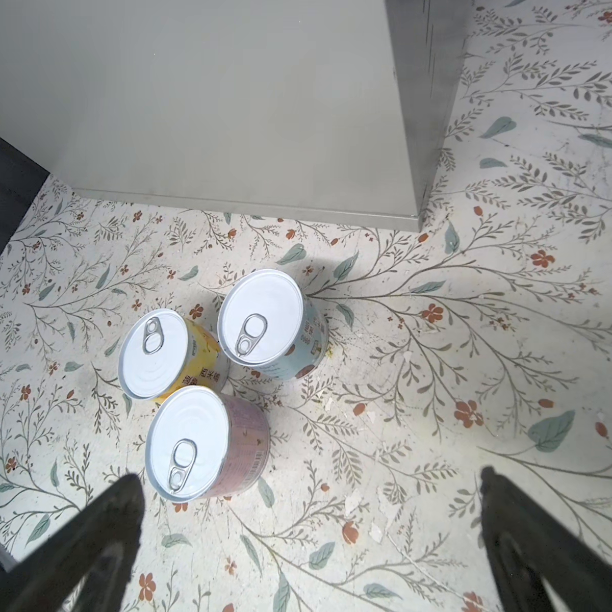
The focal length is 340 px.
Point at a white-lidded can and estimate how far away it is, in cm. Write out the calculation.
Pixel: (207, 444)
Edge pixels: (146, 444), (269, 444)
Size in pixels = 269 - 146 = 123 px
Real size ≈ 9.3 cm
Distance from the camera = focal length · real size / size in pixels = 340 · 9.3 / 123 = 25.7 cm
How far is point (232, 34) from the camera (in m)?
0.20
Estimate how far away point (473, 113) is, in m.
0.34
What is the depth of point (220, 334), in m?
0.27
